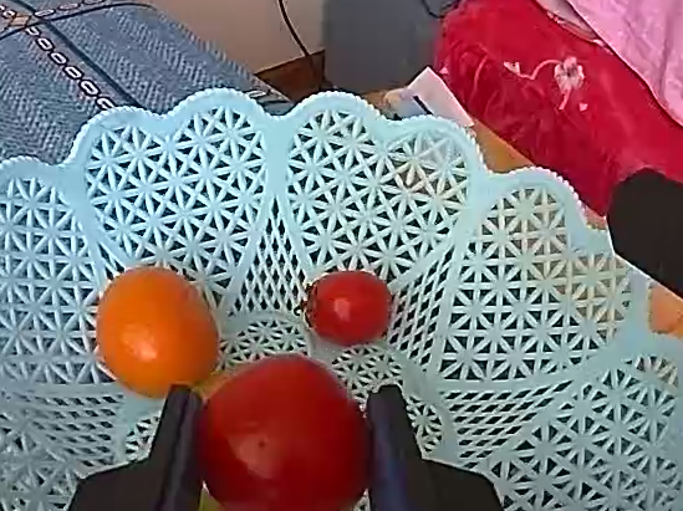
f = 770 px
Does `assert z(the large red tomato at [285, 444]) <= z(the small red tomato at [347, 307])` pass, with z the distance along the camera's optical axis?

Yes

Consider two claims. First: the small red tomato at [347, 307] is farther from the lens than the large red tomato at [285, 444]. Second: the large red tomato at [285, 444] is farther from the lens than the small red tomato at [347, 307]. Which one is wrong, the second claim or the first claim?

The second claim

If the robot shifts sideways to the camera's left, does it go away from or toward the light blue lattice basket at [27, 264]?

Toward

